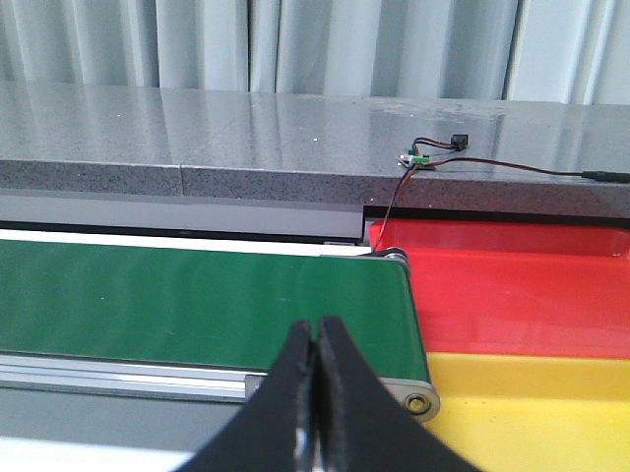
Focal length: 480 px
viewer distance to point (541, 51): 103.7cm
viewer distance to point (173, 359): 29.8cm
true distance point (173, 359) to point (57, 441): 10.8cm
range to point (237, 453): 6.4cm
